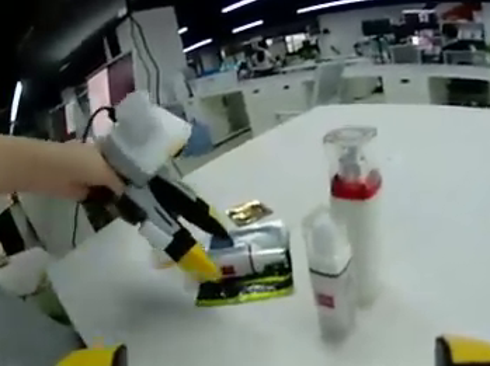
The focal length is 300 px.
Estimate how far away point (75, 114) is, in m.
1.211
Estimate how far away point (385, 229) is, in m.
0.375
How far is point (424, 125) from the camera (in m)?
0.739
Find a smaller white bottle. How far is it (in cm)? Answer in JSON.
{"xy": [329, 251], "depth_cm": 20.5}
